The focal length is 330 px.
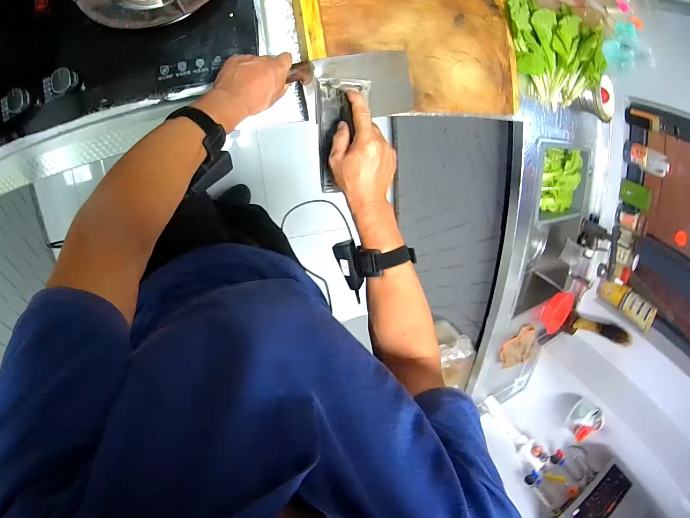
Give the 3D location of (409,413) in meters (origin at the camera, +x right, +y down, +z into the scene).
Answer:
(0.060, 0.132, 0.261)

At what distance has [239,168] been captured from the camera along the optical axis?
1.27 metres

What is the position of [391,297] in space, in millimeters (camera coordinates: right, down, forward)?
(60, 49, 420)

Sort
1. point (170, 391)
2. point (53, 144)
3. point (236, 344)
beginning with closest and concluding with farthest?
point (170, 391) < point (236, 344) < point (53, 144)

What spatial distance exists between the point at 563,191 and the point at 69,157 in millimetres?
1264

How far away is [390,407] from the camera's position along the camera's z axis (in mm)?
259

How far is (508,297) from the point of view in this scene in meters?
0.95

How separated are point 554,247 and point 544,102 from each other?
60.2cm

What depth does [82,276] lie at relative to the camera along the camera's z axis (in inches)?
6.42

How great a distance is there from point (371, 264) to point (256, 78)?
0.28 m

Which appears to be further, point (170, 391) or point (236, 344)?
point (236, 344)

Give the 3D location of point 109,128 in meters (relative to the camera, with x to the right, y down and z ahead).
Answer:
(-0.348, -0.205, 0.377)

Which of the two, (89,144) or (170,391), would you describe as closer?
(170,391)

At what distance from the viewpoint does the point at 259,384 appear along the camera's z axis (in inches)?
8.61

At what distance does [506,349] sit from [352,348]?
999 millimetres

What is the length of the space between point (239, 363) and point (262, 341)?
3.2 cm

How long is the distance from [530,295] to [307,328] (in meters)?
1.90

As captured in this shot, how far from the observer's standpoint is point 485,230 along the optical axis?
1006 millimetres

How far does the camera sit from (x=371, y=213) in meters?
0.43

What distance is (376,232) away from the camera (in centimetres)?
43.2

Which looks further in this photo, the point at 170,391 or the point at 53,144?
the point at 53,144

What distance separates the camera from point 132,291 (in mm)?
212

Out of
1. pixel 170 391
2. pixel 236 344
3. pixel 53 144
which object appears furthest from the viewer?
pixel 53 144
